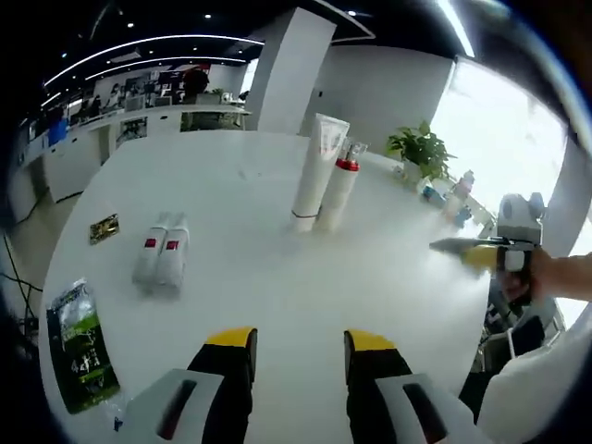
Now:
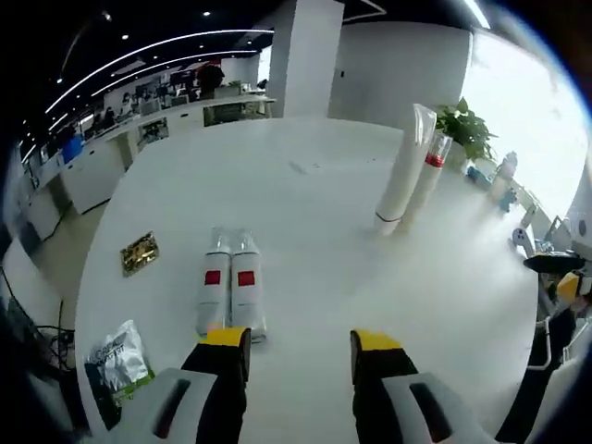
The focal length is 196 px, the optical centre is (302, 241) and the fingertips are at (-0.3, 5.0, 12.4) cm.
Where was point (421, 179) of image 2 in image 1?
[333, 181]
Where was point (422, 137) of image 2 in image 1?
[331, 144]
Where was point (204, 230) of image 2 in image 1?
[155, 214]
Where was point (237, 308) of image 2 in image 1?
[161, 264]
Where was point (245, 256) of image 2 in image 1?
[176, 232]
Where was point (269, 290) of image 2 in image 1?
[190, 260]
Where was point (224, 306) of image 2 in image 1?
[153, 262]
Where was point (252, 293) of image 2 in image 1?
[173, 255]
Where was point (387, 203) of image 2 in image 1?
[300, 201]
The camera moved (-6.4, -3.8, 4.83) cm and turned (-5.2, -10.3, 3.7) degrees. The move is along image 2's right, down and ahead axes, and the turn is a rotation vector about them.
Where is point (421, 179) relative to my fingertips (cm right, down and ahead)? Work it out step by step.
In image 1: (333, 181)
Lens distortion: too large to triangulate
Depth ≈ 21.4 cm
Right of the camera ≈ 15.6 cm
Down from the camera ≈ -8.2 cm
From the fingertips = (right, down, depth) − fingertips = (15.6, -8.2, 21.4) − (-0.3, 5.0, 12.4) = (15.9, -13.2, 9.0) cm
Between the fingers? no
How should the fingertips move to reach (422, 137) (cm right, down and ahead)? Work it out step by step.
In image 1: (331, 144)
Lens distortion: too large to triangulate
Depth ≈ 16.4 cm
Right of the camera ≈ 13.2 cm
Down from the camera ≈ -11.6 cm
From the fingertips = (right, down, depth) − fingertips = (13.2, -11.6, 16.4) − (-0.3, 5.0, 12.4) = (13.5, -16.6, 4.0) cm
Between the fingers? no
